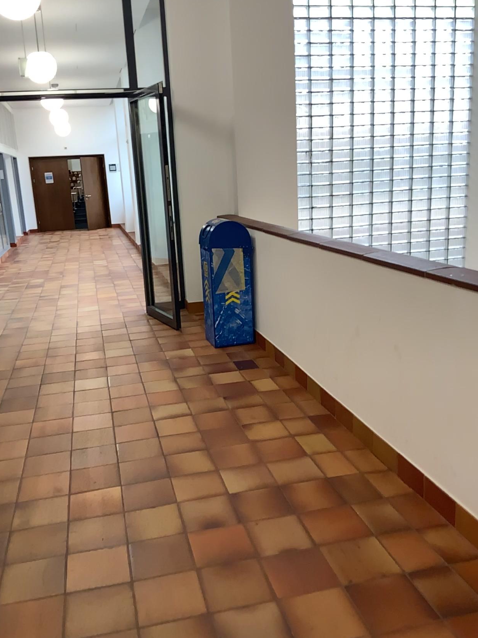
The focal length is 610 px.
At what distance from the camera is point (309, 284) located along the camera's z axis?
4059 millimetres

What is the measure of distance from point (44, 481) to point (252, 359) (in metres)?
2.14

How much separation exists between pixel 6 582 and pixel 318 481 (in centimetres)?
145

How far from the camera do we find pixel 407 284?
281 centimetres

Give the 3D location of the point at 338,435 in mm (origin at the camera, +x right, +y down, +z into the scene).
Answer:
(564, 657, 3486)

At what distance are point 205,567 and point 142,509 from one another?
0.53 meters

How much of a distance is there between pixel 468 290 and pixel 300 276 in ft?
6.20

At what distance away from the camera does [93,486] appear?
3004 millimetres

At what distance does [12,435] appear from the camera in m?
3.66

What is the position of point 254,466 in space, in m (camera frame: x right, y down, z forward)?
(0.08, 0.76, 3.15)

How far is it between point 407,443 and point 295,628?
117cm

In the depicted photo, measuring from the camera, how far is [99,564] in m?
2.41

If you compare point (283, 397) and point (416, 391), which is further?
point (283, 397)

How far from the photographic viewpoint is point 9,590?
2.28 metres

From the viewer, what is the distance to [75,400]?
4.15m

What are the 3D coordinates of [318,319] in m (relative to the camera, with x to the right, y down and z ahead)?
(0.51, 0.00, 3.96)

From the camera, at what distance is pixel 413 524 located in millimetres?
2588

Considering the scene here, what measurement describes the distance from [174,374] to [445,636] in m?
2.89

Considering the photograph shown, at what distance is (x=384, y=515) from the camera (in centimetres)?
266
